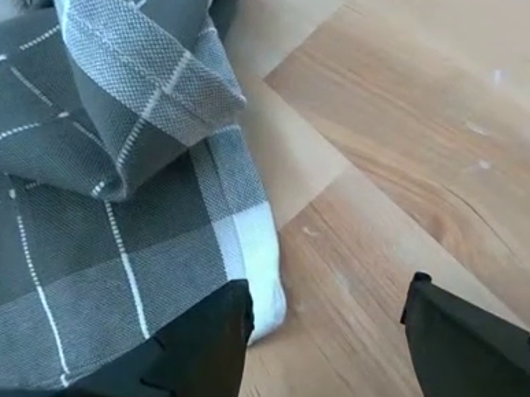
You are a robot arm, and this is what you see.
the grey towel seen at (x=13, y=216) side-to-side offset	9.9 centimetres to the left.
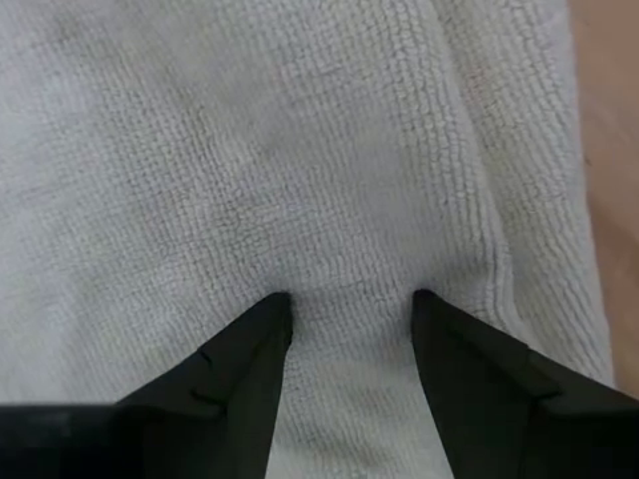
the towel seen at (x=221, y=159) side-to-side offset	3.3 centimetres to the left.
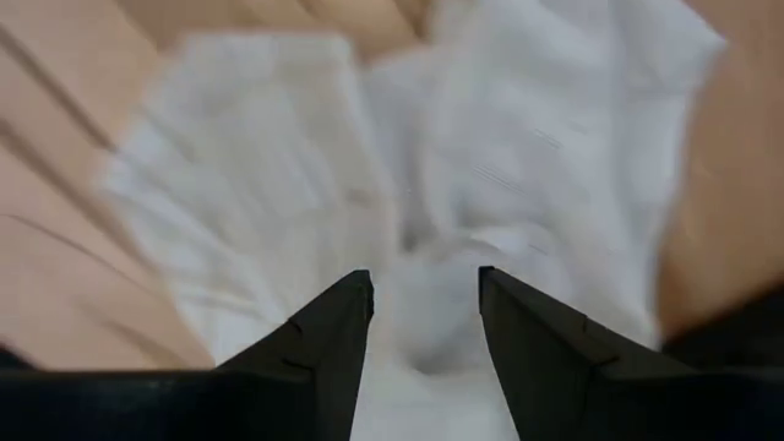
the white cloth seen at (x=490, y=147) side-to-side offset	3.1 centimetres to the right.
